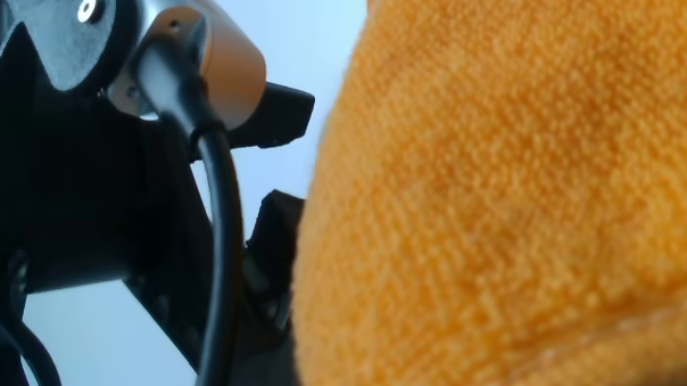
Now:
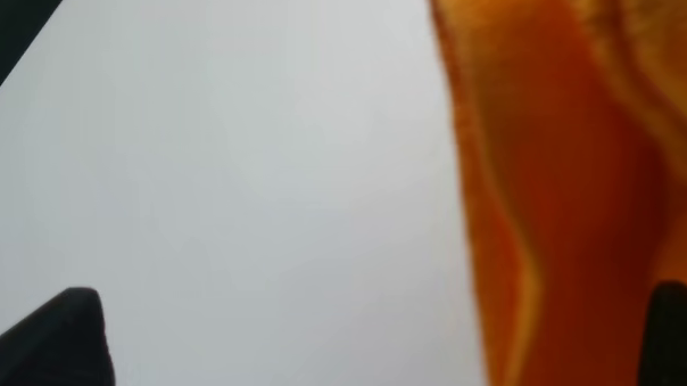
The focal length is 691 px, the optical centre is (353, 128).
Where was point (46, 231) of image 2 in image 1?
[90, 323]
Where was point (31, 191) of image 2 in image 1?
[72, 295]
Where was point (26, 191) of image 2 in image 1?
[69, 296]
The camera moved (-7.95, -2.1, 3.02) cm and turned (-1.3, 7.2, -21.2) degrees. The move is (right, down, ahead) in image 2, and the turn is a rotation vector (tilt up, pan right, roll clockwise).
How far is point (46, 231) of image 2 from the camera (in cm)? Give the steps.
Same point in image 1: (90, 323)
Lens distortion: small
Corrected for the turn = (90, 323) rotated by (1.3, -7.2, 21.2) degrees = (-66, 188)
Parallax in x = -66 - 46 = -112 px
Pixels from centre = -66 - 353 = -419 px
Depth = (focal length * move right - pixels from centre * move ahead) / parallax = (691 * (-7.95) - (-419) * 3.02) / (-112) = (-5493.45 - (-1265.38)) / (-112) = -4228.07 / (-112) = 37.8 cm
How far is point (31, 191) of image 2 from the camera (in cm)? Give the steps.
Same point in image 1: (72, 295)
Lens distortion: small
Corrected for the turn = (72, 295) rotated by (1.3, -7.2, 21.2) degrees = (-75, 153)
Parallax in x = -75 - 31 = -106 px
Pixels from centre = -75 - 353 = -428 px
Depth = (focal length * move right - pixels from centre * move ahead) / parallax = (691 * (-7.95) - (-428) * 3.02) / (-106) = (-5493.45 - (-1292.56)) / (-106) = -4200.89 / (-106) = 39.6 cm
